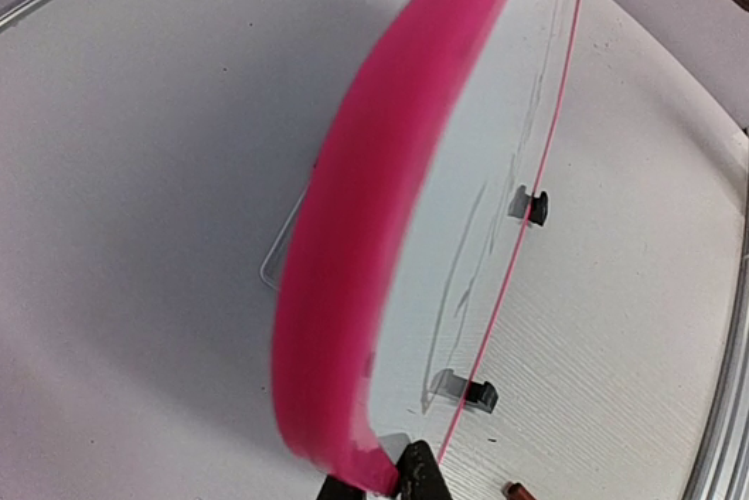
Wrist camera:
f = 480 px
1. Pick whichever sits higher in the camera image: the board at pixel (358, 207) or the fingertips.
the board at pixel (358, 207)
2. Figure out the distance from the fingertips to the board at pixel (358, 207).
6.3 centimetres
